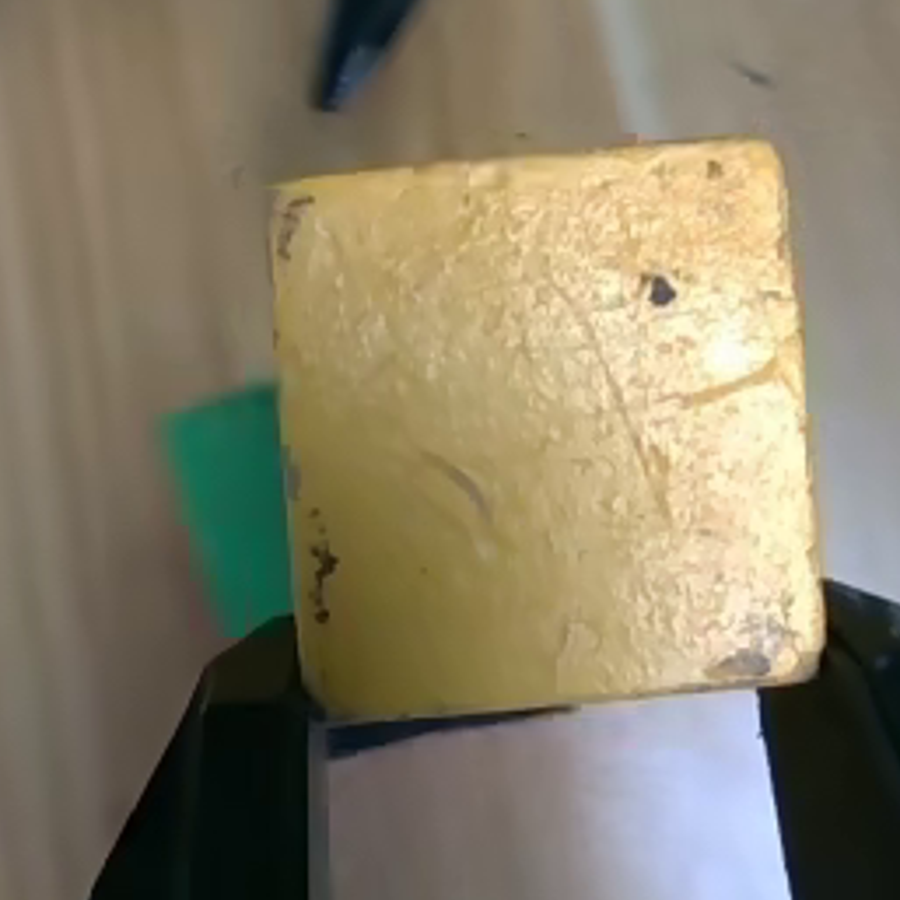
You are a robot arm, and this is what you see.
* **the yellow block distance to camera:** 98 millimetres.
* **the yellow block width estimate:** 36 millimetres.
